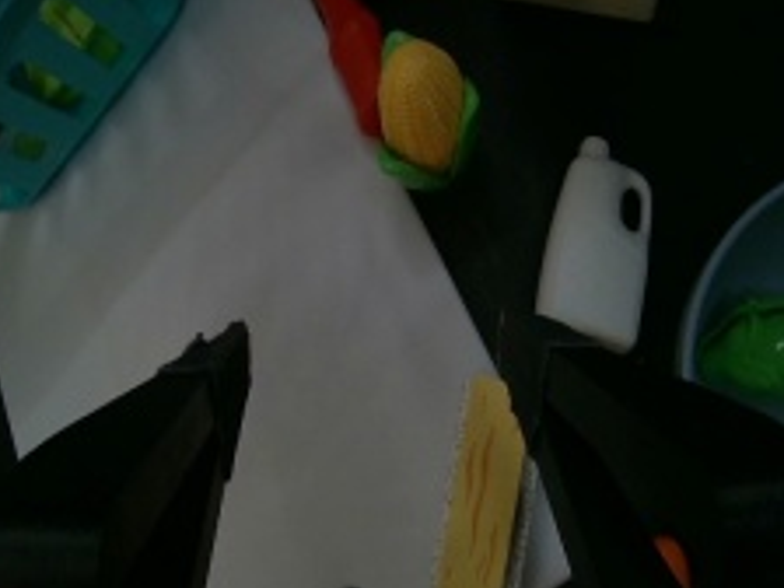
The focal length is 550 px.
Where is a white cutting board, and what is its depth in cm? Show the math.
Location: (232, 302)
Opposite edges: (15, 437), (425, 232)
Span in pixels = √((425 − 15)² + (437 − 232)²) = 458 px
Actual span ≈ 28.4 cm
Distance = focal length × actual span ÷ span in pixels = 550 × 28.4 ÷ 458 = 34.1 cm
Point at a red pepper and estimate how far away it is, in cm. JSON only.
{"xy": [348, 26], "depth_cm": 29.5}
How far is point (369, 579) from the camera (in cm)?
27.8
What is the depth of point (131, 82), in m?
0.369
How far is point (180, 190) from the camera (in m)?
0.346
